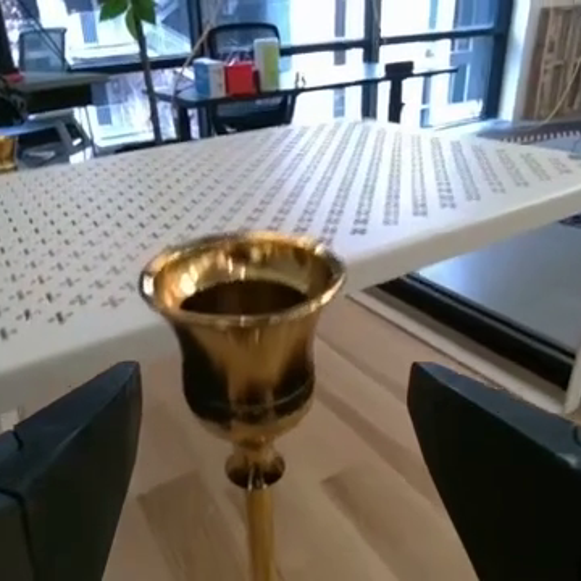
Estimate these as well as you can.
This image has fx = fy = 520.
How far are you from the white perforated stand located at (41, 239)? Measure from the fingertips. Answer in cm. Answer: 14.7
